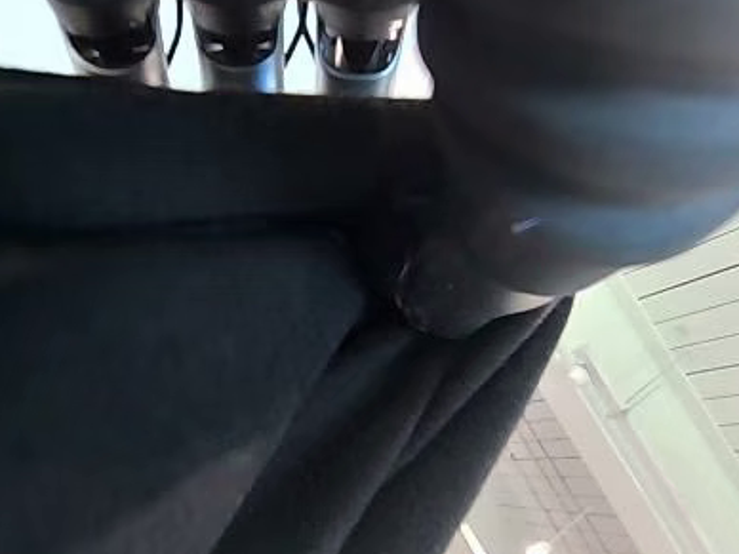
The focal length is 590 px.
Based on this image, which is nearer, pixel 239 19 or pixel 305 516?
pixel 305 516

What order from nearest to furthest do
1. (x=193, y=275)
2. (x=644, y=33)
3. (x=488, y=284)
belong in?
1. (x=644, y=33)
2. (x=193, y=275)
3. (x=488, y=284)

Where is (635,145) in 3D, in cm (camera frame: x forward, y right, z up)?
(7.6, 3.2, 1.6)

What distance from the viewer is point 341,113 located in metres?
0.095

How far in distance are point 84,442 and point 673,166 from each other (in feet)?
0.269

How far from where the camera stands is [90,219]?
81mm

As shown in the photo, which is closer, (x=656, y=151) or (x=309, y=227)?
(x=656, y=151)

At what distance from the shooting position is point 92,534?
7.0cm

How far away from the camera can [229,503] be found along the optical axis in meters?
0.080

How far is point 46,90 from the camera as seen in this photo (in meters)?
0.077

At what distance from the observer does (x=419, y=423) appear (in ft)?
0.344

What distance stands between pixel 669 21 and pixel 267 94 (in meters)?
0.054

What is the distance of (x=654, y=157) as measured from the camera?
77 millimetres

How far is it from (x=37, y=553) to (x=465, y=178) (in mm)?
72

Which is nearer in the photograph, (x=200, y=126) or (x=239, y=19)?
(x=200, y=126)

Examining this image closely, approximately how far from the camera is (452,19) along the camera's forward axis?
67 millimetres

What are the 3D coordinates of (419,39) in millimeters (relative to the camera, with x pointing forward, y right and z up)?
(74, 6, 28)

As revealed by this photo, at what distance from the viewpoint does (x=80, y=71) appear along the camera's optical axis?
0.124 m

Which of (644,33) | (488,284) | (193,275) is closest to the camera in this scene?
(644,33)

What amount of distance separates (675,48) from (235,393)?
68 mm

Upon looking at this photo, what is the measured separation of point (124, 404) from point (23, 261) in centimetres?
2.4

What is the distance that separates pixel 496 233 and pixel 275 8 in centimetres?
6.3

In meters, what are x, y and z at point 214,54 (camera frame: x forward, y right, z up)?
(0.121, -0.031, 0.044)
